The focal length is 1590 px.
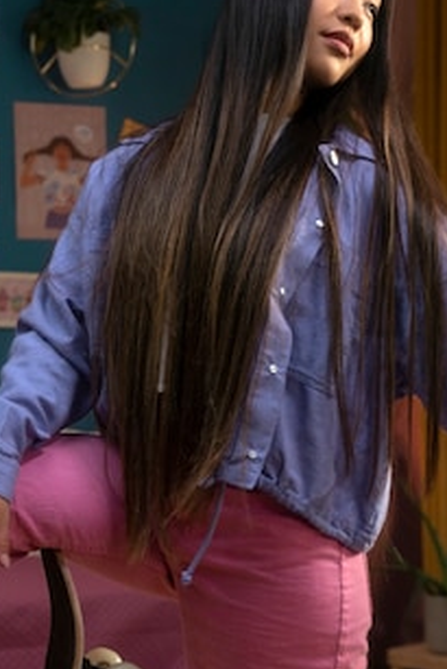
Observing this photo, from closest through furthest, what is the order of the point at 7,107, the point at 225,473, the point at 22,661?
the point at 225,473
the point at 22,661
the point at 7,107

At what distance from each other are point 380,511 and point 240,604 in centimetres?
18

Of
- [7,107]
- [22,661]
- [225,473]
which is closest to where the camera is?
[225,473]

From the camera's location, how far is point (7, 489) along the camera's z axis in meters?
1.46

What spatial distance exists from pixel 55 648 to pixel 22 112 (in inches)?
124

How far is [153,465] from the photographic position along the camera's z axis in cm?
155

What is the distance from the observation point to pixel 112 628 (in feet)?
11.9

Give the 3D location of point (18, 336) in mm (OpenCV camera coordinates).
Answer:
(-211, 3, 1644)

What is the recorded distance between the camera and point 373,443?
5.37ft

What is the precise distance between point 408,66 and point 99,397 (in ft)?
10.2

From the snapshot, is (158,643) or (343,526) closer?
(343,526)

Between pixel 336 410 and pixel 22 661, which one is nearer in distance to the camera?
pixel 336 410

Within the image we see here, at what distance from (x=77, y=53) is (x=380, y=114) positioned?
2.91 meters

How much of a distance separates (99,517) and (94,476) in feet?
0.13

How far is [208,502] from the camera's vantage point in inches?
62.7

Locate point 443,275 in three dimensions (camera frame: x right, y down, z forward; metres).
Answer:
(0.23, -0.06, 1.63)

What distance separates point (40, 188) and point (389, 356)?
3.05m

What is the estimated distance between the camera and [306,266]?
1.62m

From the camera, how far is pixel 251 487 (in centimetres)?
158

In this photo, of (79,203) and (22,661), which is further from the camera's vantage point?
(22,661)

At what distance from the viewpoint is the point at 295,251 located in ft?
5.27

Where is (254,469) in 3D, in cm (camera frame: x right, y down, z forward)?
(3, 13, 157)

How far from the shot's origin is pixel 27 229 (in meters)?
4.55
